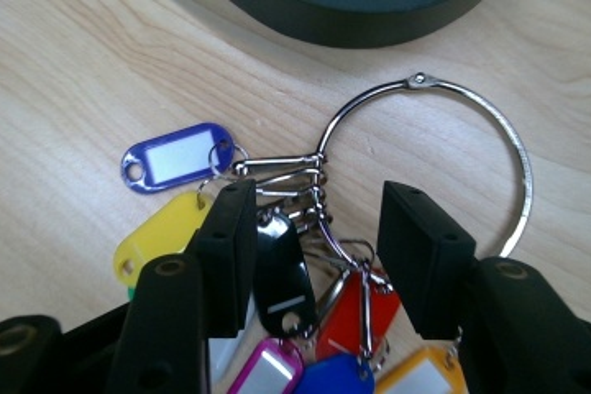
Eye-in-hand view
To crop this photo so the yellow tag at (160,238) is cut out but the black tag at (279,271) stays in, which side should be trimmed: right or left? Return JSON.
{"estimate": "left"}
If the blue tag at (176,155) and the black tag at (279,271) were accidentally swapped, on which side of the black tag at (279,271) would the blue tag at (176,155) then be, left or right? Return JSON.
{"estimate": "right"}
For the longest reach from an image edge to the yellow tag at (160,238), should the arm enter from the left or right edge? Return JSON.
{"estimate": "right"}
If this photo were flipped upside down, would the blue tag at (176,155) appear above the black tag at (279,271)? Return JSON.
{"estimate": "no"}
